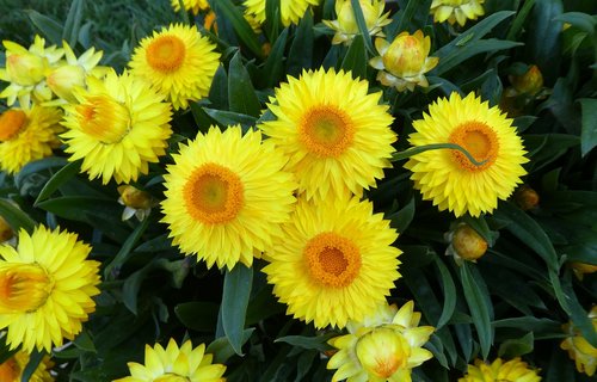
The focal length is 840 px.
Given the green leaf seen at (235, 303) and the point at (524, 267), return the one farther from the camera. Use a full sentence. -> Between the green leaf seen at (235, 303) and the point at (524, 267), the one lying at greater depth is the point at (524, 267).
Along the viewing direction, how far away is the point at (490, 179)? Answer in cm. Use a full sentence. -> Relative to the camera, the point at (490, 179) sits at a depth of 32.9 cm.
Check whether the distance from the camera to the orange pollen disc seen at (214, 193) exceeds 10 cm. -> Yes.
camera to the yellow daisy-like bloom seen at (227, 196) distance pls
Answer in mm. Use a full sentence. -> The distance from the camera to the yellow daisy-like bloom seen at (227, 196) is 308 mm.
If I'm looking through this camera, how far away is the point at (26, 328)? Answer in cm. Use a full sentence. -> Looking through the camera, the point at (26, 328) is about 32.7 cm away.
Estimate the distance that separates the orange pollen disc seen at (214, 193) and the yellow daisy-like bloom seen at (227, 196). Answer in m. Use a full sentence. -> The 3D distance between the orange pollen disc seen at (214, 193) and the yellow daisy-like bloom seen at (227, 196) comes to 0.005 m.
